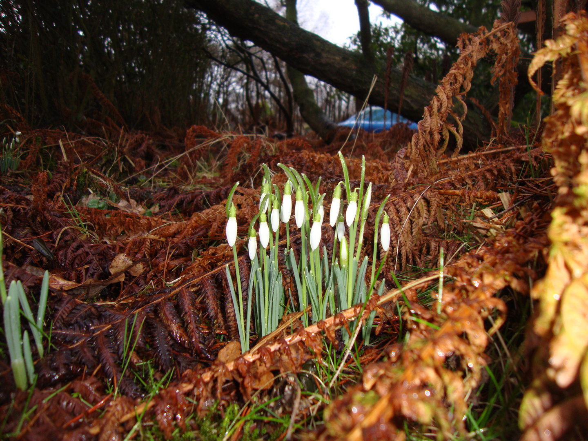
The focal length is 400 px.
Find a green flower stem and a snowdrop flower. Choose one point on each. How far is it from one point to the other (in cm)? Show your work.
Green flower stem: at (375, 245), depth ≈ 32.9 cm
Snowdrop flower: at (232, 226), depth ≈ 30.3 cm
Offset across the image ≈ 11.5 cm
Depth offset = 32.9 - 30.3 = 2.6 cm
Total distance = √(offset across the image² + depth offset²) = √(11.5² + 2.6²) = 11.8 cm
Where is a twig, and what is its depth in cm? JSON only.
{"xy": [288, 341], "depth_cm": 30.3}
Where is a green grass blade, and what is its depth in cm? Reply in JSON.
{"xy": [29, 317], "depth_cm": 26.9}
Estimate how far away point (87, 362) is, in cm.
28.9
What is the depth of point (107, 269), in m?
0.427
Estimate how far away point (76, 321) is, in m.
0.313
